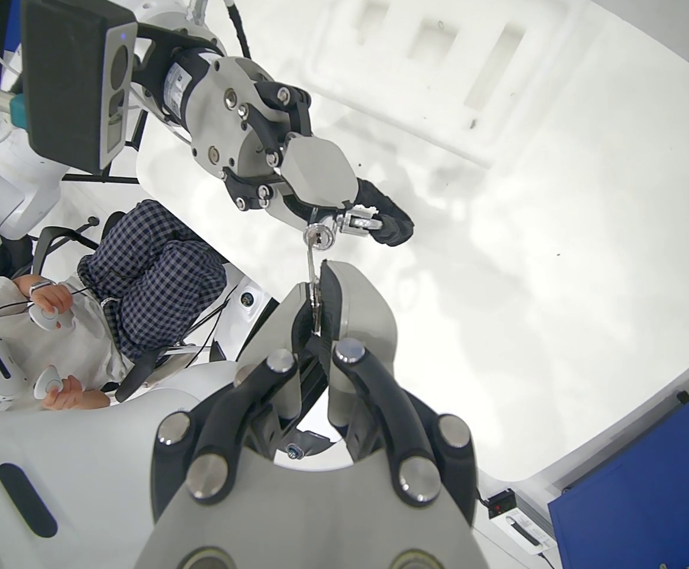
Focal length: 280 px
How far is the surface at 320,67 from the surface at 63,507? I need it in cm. Straight line: 56.4 cm.
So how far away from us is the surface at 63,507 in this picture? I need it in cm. Roughly 18.7 cm.
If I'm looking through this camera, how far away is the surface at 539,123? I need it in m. The depth is 0.355 m.
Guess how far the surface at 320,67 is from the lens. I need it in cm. Approximately 38.6 cm.
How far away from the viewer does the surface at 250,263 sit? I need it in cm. About 55.0 cm from the camera.
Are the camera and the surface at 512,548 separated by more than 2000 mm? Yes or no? No
